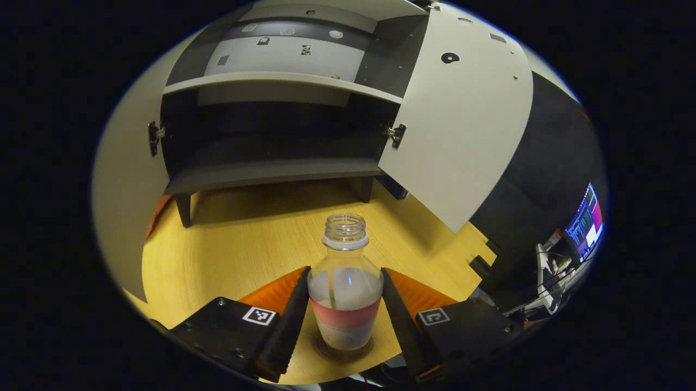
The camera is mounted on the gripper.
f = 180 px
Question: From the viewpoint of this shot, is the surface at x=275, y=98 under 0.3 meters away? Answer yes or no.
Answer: no

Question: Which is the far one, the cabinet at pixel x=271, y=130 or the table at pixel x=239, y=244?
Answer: cabinet

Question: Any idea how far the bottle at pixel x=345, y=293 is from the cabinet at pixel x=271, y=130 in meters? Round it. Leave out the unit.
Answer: 0.51

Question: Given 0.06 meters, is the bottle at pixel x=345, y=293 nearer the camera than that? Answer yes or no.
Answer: no

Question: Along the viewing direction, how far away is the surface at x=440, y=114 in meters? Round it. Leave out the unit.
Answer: 0.23

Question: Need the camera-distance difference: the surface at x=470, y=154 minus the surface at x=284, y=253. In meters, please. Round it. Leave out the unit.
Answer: -0.08

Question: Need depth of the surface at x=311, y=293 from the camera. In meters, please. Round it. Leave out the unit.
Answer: 0.11

